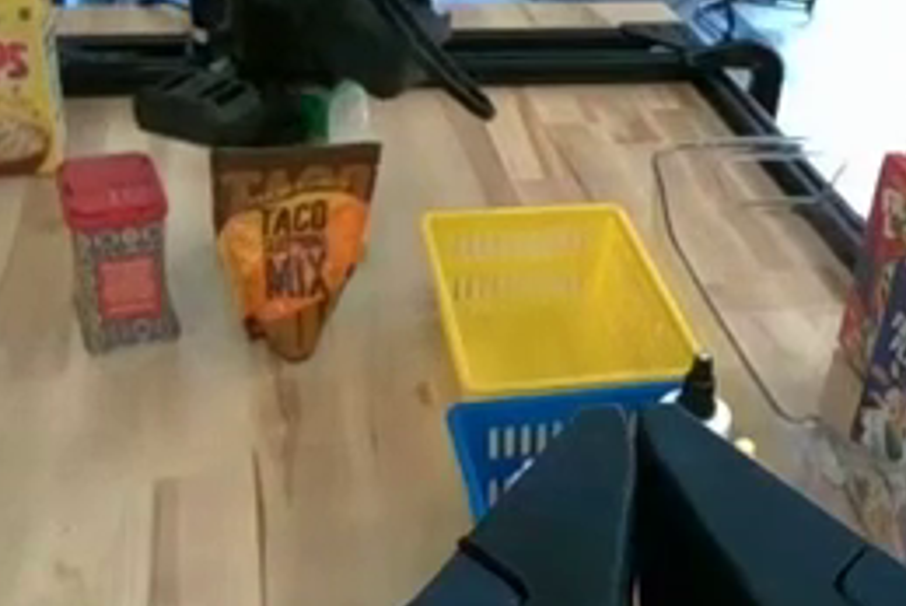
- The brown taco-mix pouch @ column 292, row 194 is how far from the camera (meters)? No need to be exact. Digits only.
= 0.54
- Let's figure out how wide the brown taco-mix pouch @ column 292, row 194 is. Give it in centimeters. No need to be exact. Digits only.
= 7
